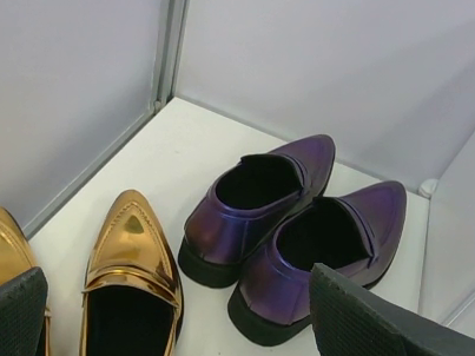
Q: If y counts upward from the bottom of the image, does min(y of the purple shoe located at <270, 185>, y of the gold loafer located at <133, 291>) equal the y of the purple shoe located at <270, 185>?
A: No
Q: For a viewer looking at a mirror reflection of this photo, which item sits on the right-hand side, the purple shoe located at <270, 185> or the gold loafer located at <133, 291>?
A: The gold loafer
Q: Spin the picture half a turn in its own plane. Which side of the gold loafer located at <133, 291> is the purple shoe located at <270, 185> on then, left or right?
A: Left
